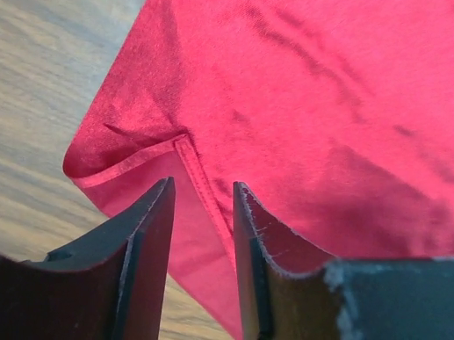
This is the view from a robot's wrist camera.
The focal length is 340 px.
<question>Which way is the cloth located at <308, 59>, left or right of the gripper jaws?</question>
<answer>Right</answer>
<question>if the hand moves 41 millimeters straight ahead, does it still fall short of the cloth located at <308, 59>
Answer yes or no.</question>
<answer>Yes</answer>
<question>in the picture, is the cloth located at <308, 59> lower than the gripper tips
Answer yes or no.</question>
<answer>No</answer>
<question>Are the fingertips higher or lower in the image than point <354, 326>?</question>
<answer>Higher</answer>
